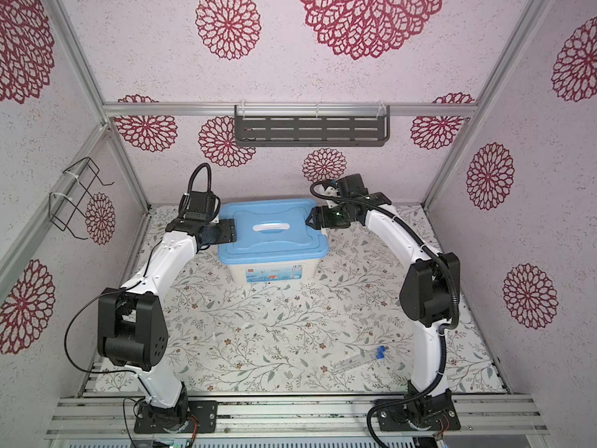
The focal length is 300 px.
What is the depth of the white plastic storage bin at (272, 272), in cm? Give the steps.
Endpoints: (230, 275), (314, 269)
Real size ~ 27.1 cm
Apparent size = sqrt((314 - 230)**2 + (275 - 269)**2) = 84 px
Depth = focal length * real size / apparent size = 300 * 27.1 / 84 = 96.8 cm
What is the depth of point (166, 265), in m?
0.54
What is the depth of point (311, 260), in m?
0.92
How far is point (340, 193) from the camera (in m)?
0.80
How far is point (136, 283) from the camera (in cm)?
49.8
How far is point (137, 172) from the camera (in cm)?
115.4
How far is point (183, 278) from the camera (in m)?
1.02
